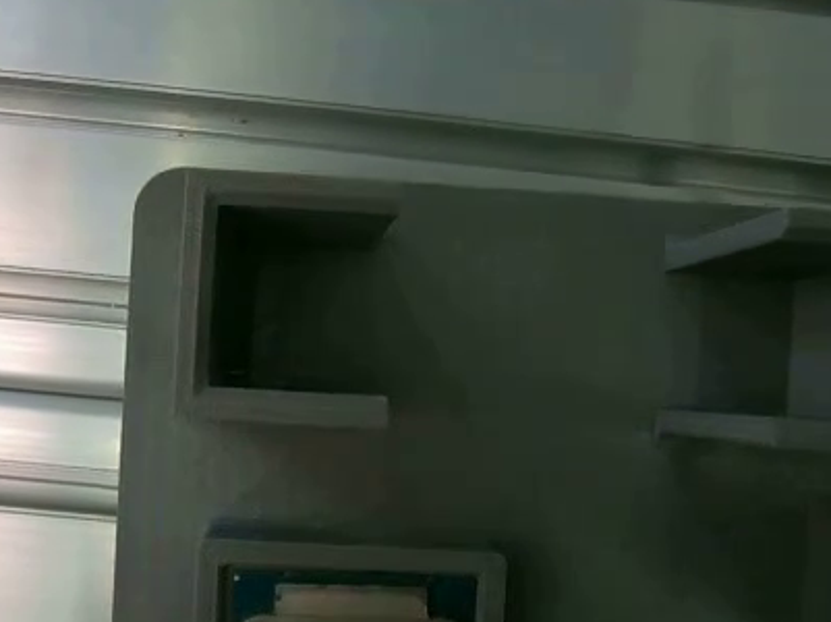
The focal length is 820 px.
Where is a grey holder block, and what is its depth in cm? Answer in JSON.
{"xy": [813, 320], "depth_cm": 15.7}
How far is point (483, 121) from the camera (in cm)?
17.0
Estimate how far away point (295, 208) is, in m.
0.130
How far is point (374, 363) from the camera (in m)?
0.163
